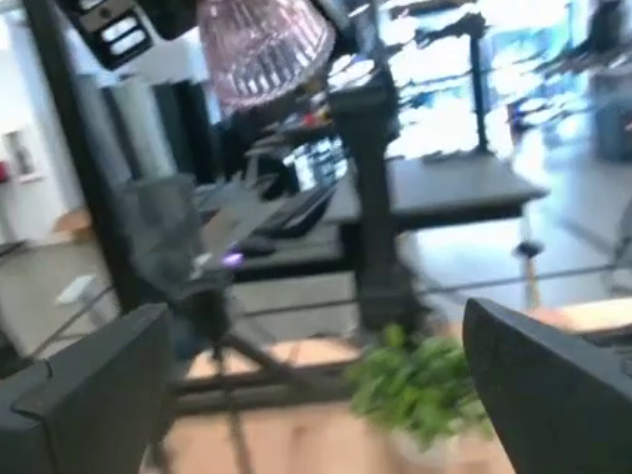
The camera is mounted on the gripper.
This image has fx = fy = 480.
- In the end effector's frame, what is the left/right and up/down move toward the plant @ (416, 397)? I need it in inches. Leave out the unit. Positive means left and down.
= (-5.1, 10.2)
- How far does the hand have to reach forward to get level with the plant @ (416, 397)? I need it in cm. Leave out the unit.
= 29.4
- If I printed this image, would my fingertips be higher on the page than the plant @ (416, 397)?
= yes
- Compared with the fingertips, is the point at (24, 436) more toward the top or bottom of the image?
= bottom
